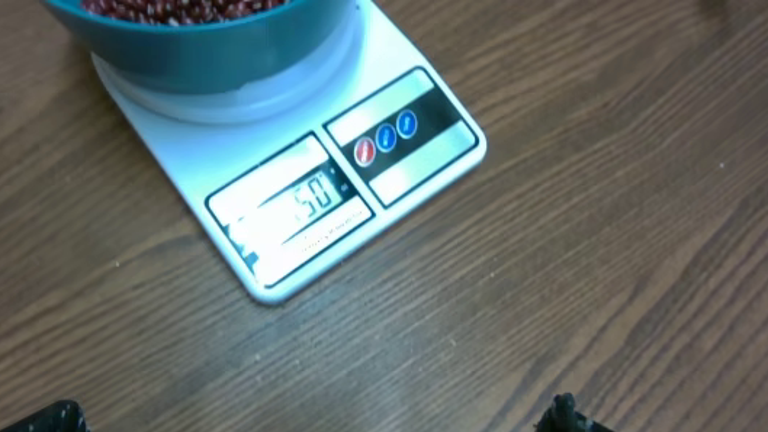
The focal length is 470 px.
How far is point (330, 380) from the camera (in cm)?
23.0
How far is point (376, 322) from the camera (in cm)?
24.0
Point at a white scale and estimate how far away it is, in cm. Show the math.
Location: (304, 157)
Endpoints: (177, 188), (400, 31)
Apparent size = √((400 − 177)² + (188 − 31)²) = 273 px
Real size ≈ 15.2 cm
Depth = focal length × real size ÷ apparent size = 470 × 15.2 ÷ 273 = 26.2 cm
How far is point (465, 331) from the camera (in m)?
0.240
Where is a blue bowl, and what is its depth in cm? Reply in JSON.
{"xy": [206, 58], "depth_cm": 18.4}
